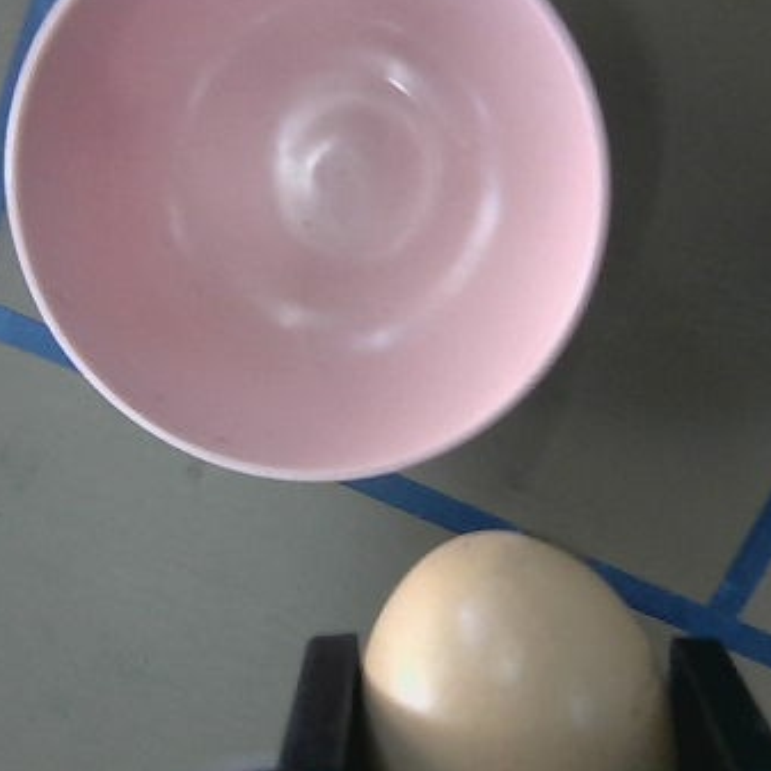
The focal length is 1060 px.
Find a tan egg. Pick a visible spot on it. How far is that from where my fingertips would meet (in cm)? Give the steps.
Where the fingertips would meet: pixel (513, 699), depth ≈ 16.0 cm
Tan egg: pixel (513, 682), depth ≈ 13.9 cm
Ahead = object depth − fingertip depth = 13.9 − 16.0 = -2.1 cm
Right of the fingertips ≈ -0.2 cm
Down from the fingertips ≈ -1.0 cm
Distance = √(ahead² + right² + down²) = √((-2.1)² + (-0.2)² + (-1.0)²) = 2.3 cm
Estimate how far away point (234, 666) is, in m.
0.326
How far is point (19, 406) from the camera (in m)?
0.312
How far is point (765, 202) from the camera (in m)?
0.278
